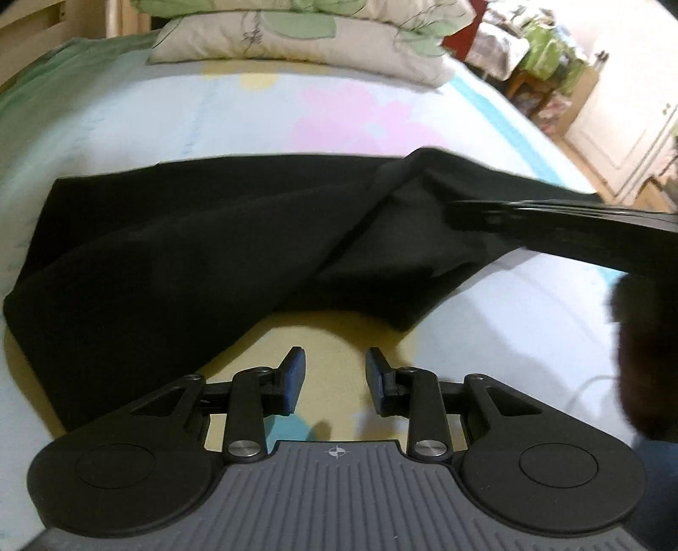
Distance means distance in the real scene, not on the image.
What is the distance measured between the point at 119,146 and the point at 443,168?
0.356 m

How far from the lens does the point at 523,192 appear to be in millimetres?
359

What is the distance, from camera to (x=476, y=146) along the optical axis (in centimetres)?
42.2

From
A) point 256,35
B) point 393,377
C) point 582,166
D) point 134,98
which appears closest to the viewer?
point 393,377

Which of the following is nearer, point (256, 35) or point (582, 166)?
point (256, 35)

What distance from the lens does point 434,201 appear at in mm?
287

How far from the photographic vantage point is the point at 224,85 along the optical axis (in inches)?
14.64

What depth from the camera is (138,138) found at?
27.1 centimetres

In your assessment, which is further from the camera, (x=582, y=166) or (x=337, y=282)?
(x=582, y=166)

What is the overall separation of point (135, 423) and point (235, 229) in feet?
0.400

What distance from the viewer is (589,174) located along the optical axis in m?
1.625

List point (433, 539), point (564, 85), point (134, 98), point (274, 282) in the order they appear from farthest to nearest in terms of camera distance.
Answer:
point (564, 85), point (134, 98), point (274, 282), point (433, 539)

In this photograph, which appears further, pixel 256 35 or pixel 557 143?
pixel 557 143

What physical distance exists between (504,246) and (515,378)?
132 mm

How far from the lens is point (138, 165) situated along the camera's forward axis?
0.248 m

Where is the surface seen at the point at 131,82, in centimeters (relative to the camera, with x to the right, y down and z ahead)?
(-32.5, -32.6, 34.6)

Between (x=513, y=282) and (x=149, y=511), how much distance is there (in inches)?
12.21

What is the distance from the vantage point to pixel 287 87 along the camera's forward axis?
39.5 centimetres

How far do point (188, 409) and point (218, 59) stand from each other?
0.598 m

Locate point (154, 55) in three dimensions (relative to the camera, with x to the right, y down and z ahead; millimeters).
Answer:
(-319, -408, 374)

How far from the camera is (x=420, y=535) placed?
0.038m

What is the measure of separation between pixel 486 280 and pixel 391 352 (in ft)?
0.407

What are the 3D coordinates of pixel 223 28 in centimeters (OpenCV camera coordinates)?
(-18.8, -43.4, 37.3)
